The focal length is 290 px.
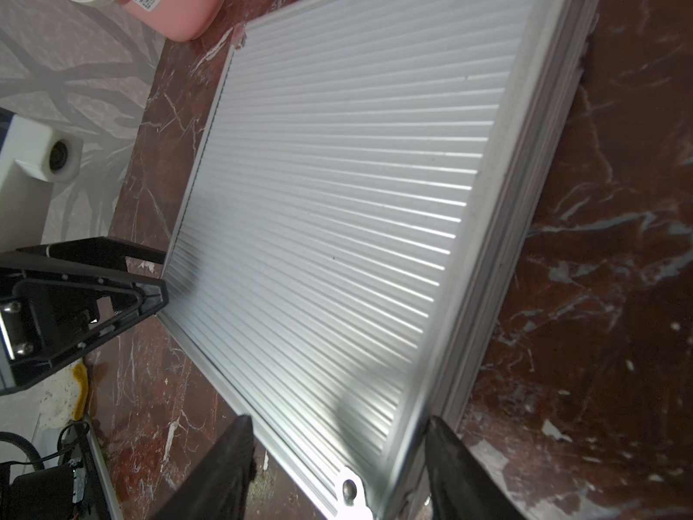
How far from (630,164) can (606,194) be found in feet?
0.042

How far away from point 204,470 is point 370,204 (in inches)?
3.63

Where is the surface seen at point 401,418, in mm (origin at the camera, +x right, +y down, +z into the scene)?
(17, 47, 93)

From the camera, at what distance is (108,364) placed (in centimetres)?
40.6

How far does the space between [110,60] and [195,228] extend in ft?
1.875

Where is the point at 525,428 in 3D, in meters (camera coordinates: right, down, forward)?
(0.075, 0.066, 0.126)

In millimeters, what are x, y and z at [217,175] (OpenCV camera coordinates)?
(-85, -51, 188)

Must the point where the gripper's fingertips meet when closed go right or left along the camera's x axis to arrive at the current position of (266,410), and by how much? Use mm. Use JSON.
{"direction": "left", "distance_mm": 32}

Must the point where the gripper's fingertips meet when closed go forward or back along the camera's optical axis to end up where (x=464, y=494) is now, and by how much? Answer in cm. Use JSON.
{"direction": "back", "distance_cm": 2.8}

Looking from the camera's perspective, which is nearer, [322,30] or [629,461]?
[629,461]

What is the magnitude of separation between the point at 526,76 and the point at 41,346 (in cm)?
24.2

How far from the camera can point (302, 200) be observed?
136 mm

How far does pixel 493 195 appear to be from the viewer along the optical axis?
90mm

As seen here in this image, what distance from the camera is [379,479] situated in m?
0.093

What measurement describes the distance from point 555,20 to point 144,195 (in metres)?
0.515

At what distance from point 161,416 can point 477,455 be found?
1.012 ft

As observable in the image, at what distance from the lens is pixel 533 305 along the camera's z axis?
0.132 metres

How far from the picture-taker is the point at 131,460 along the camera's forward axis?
0.316m

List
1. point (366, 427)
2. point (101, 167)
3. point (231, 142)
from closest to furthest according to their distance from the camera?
point (366, 427), point (231, 142), point (101, 167)

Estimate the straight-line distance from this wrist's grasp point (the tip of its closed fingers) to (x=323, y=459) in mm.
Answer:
20

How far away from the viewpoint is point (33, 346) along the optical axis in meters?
0.145

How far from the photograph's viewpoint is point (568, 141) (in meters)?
0.136

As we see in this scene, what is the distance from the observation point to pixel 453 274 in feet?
0.305

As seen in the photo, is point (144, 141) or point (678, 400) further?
point (144, 141)

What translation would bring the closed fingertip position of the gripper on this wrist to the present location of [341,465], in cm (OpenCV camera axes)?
(0.2, 1.5, 0.6)

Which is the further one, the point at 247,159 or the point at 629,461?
the point at 247,159

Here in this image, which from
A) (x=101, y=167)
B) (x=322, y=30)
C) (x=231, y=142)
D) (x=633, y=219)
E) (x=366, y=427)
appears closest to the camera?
(x=366, y=427)
